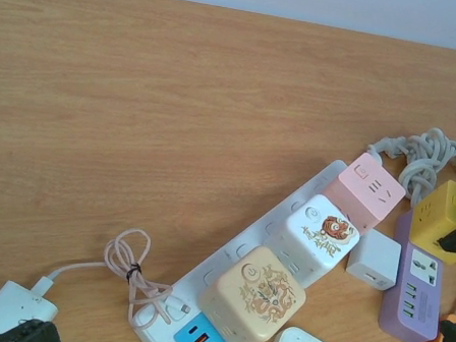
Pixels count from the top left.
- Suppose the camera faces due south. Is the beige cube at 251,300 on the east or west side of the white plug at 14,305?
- West
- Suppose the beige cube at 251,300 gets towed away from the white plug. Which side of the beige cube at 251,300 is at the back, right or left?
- Left
